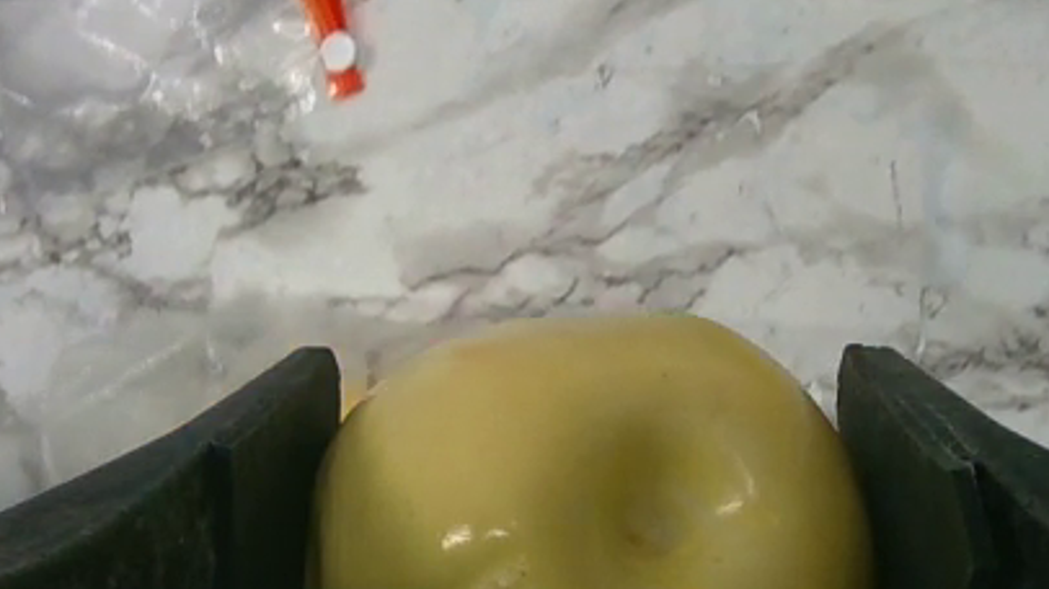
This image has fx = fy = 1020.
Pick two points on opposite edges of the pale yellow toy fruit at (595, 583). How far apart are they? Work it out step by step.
True size: about 6.4 cm
Edges: (308, 583), (872, 583)
Size in the image = 872 - 308 = 564 px
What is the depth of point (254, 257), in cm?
39.7
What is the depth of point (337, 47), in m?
0.393
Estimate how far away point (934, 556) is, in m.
0.104
